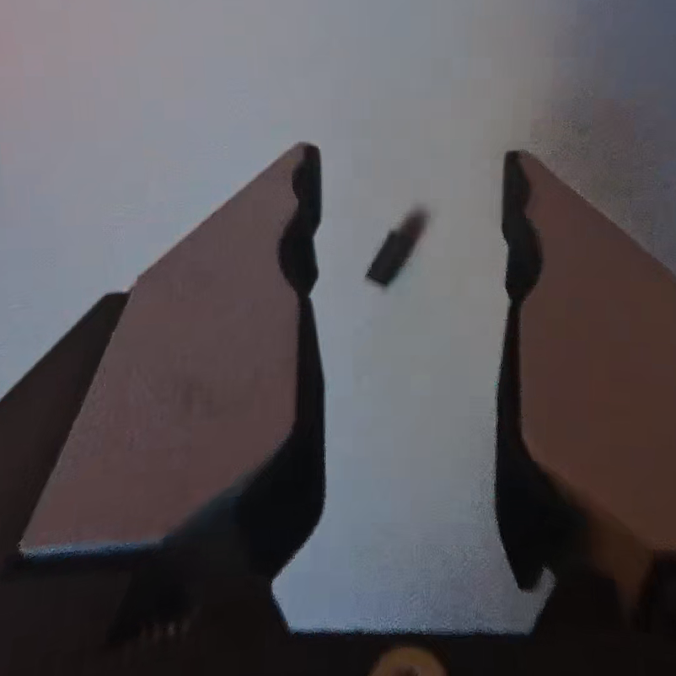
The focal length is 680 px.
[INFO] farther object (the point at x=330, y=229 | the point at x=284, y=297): point at x=330, y=229
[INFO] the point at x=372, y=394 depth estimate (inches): 7.5
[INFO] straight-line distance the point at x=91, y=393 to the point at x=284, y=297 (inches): 1.0
